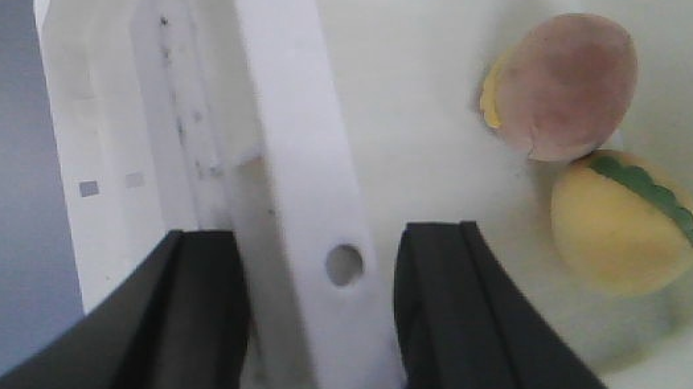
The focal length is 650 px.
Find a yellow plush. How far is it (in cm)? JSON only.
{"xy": [622, 226], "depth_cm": 33.8}
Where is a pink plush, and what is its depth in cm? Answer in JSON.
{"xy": [569, 81], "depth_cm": 33.3}
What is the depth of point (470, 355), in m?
0.076
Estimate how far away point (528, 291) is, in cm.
37.6
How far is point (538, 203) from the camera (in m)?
0.393
